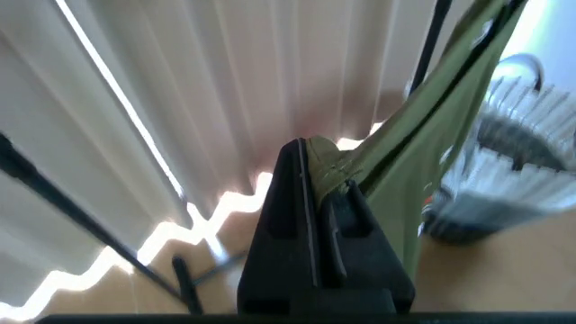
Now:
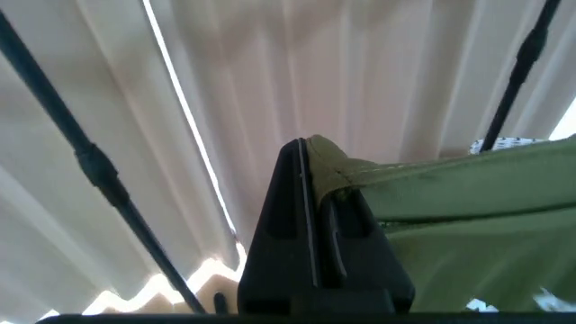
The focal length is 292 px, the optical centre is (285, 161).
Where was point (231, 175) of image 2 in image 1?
[169, 135]
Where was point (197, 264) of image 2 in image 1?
[149, 230]
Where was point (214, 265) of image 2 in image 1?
[168, 229]
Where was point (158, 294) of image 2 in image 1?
[114, 266]
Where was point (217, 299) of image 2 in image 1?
[175, 263]
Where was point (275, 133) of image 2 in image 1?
[210, 86]
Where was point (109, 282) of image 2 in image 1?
[53, 262]
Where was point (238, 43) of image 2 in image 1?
out of view
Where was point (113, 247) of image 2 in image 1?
[49, 225]
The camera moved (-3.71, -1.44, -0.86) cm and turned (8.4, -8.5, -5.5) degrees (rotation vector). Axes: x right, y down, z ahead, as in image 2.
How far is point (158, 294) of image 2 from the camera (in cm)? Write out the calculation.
Same point in image 1: (114, 266)
Lens distortion: small
With the camera's turn undone = (114, 266) rotated by (-8.4, 8.5, 5.5) degrees = (149, 292)
Disparity in x = 149 - 158 = -9 px, too small to triangulate
Depth by eye ≈ 101.2 cm
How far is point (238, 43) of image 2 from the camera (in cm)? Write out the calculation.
Same point in image 1: out of view, so can't triangulate
Depth by eye ≈ 60.8 cm
